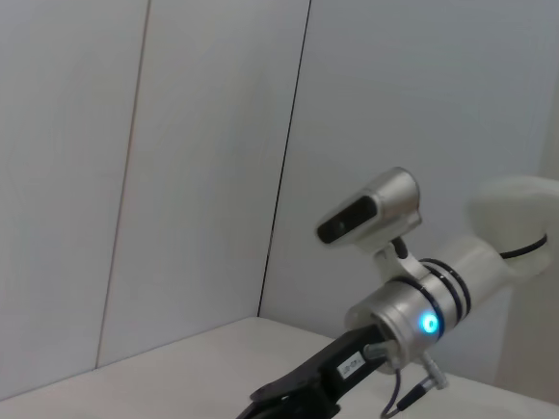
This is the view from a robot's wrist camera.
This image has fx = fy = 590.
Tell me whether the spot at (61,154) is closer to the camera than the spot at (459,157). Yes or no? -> yes
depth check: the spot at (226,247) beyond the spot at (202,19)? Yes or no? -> yes
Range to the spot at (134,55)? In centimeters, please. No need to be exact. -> 61 cm
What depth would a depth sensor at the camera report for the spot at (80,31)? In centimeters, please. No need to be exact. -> 54 cm
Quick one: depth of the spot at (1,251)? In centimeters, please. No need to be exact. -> 51 cm
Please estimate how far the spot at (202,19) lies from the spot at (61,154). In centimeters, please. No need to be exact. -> 26 cm
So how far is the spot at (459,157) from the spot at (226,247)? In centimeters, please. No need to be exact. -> 37 cm
